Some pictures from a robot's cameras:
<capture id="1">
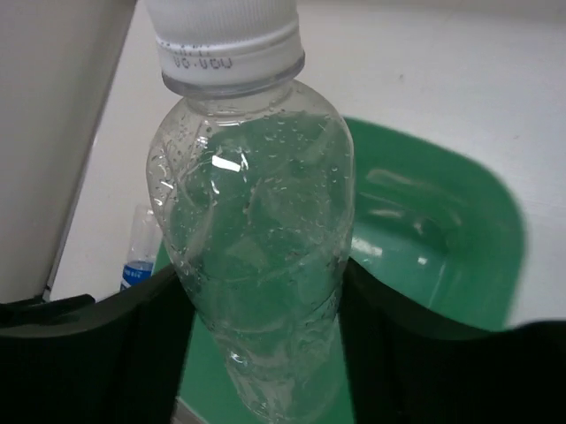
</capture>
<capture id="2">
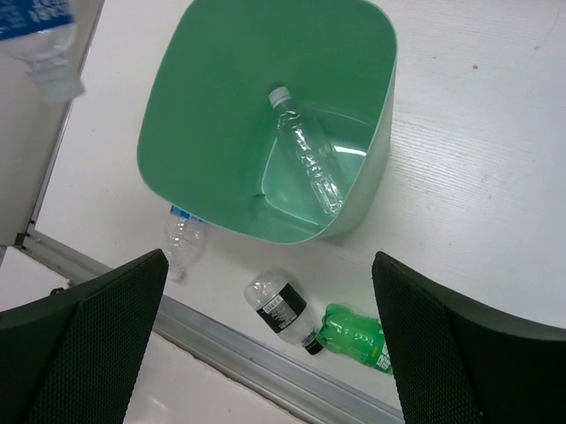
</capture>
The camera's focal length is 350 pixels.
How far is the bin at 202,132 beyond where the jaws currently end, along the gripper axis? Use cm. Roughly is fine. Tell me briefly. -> The approach-axis offset between the TCP and the bin at 202,132 is 24 cm.
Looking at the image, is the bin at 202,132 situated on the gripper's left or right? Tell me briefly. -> Relative to my fingers, the bin at 202,132 is on my left.
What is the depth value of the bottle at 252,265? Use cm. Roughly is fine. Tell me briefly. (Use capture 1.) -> The bottle at 252,265 has a depth from the camera of 12 cm.
